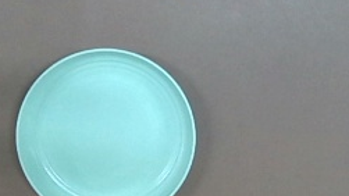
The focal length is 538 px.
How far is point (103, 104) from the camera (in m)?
0.603
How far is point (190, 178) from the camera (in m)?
0.622
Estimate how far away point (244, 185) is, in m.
0.624
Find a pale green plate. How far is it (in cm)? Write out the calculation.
Location: (106, 136)
Edges: (15, 137), (196, 137)
Size in the image = 196 − 15 = 181 px
True size ≈ 20.0 cm
Distance from the camera = focal length × true size / size in the image = 538 × 20.0 / 181 = 59.4 cm
